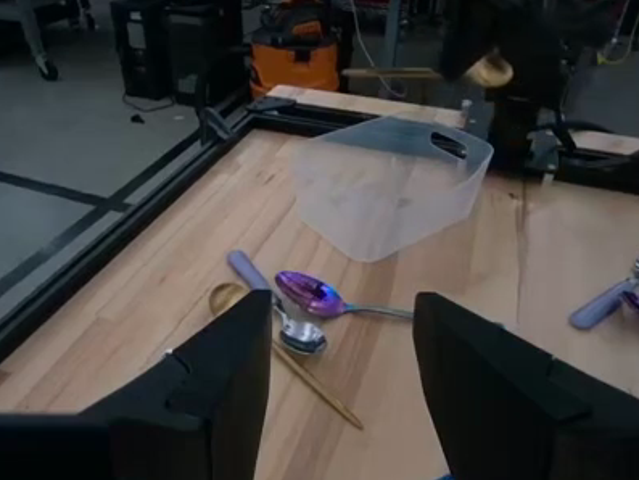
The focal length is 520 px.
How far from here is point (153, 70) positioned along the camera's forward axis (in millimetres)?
2943

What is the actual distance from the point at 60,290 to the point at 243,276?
0.162 m

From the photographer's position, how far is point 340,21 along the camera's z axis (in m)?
2.952

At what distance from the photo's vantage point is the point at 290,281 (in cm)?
45.7

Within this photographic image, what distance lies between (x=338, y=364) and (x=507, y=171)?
400 millimetres

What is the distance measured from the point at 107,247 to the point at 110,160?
84.44 inches

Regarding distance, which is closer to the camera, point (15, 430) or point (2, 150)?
point (15, 430)

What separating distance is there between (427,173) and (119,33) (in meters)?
2.779

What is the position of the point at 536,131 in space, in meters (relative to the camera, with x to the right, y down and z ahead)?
(0.280, -0.141, 0.677)

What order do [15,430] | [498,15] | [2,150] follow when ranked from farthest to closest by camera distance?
1. [2,150]
2. [498,15]
3. [15,430]

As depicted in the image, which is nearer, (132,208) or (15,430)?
(15,430)

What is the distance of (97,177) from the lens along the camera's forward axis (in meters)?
2.327

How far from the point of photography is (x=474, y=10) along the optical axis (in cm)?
39.7

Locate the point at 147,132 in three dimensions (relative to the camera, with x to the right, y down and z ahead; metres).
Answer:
(-0.913, -0.567, 2.719)

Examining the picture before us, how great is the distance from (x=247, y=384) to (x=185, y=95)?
3154 mm

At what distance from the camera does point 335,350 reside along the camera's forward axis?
42.6 cm

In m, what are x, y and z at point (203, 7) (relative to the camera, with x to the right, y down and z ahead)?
(-0.638, -1.277, 2.808)

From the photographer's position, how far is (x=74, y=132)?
268.8 centimetres

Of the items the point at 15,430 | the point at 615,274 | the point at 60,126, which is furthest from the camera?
the point at 60,126

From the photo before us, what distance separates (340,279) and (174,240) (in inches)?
7.04

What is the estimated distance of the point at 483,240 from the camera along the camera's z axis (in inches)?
21.92

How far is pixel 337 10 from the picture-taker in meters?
2.929
